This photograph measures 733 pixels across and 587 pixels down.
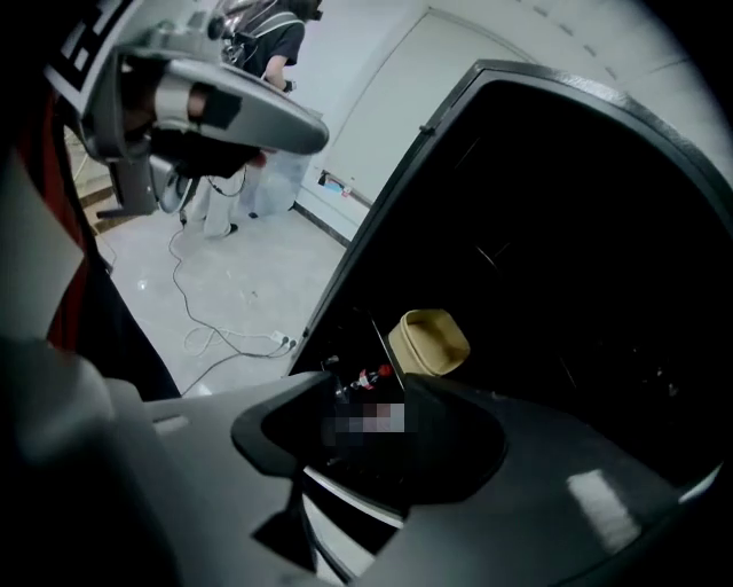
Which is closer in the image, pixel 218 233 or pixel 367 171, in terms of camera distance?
pixel 218 233

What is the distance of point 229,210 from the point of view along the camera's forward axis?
107.7 cm

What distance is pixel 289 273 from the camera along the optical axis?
1.125m

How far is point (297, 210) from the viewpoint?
65.62 inches

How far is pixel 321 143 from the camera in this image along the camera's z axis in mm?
107

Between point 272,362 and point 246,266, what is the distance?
2.102 ft

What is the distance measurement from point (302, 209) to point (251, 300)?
1.190 meters

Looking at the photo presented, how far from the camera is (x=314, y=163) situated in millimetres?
1445

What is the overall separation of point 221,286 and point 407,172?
1.084m

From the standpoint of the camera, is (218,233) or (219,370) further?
(218,233)

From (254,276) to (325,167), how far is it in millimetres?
1317

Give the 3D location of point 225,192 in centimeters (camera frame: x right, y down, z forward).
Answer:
(-105.8, -71.5, 96.7)

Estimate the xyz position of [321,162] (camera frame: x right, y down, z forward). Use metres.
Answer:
(-0.463, -1.265, 1.480)

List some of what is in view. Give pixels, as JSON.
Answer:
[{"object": "container", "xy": [428, 343]}]

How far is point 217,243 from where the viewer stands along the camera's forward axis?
3.083 ft

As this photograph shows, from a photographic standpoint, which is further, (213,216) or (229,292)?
(213,216)

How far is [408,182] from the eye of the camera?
153 millimetres

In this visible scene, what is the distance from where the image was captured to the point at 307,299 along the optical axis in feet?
3.495
